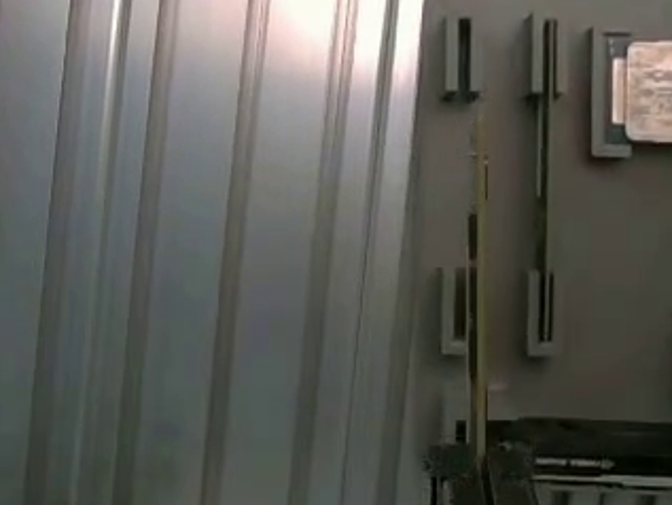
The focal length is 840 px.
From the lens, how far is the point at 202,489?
39.0cm

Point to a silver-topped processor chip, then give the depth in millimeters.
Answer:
[670,90], 344 millimeters

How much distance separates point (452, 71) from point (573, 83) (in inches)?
2.33

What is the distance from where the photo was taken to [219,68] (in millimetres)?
377

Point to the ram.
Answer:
(475, 268)

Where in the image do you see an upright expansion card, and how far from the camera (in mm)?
(613, 450), 302 mm

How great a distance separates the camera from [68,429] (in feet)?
1.288

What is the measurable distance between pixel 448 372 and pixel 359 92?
13.2cm

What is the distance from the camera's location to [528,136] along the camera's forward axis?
0.363 meters

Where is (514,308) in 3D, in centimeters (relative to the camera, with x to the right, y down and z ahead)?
(7.9, 2.5, 36.8)

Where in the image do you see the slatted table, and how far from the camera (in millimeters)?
(234,204), 380 millimeters

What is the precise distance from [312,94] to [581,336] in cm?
16.2

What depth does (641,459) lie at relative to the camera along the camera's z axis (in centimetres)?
29.8

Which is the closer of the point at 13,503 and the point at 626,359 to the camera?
the point at 626,359

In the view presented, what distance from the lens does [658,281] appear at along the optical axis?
14.32 inches

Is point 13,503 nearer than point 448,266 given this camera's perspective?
No

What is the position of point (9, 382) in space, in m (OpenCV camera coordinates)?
(-0.145, 0.057, 0.393)

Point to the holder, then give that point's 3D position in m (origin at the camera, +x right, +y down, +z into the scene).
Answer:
(634, 268), at (0.134, 0.007, 0.364)

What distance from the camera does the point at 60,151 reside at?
385 mm

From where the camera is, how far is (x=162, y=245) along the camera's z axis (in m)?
0.384

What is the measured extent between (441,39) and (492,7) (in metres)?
0.027
